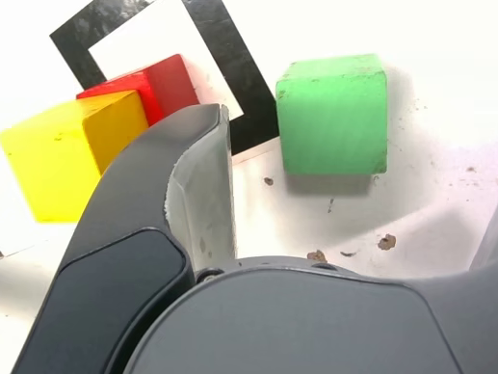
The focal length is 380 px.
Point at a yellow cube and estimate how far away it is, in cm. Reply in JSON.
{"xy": [68, 153], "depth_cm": 13.1}
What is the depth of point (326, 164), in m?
0.146
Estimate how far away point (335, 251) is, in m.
0.209
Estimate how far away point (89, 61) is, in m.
0.207
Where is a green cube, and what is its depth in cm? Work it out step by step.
Location: (333, 114)
Opposite edges: (277, 114), (386, 114)
Apparent span = 386 - 277 = 109 px
Real span ≈ 3.9 cm
Depth = focal length · real span / apparent span = 380 · 3.9 / 109 = 13.6 cm
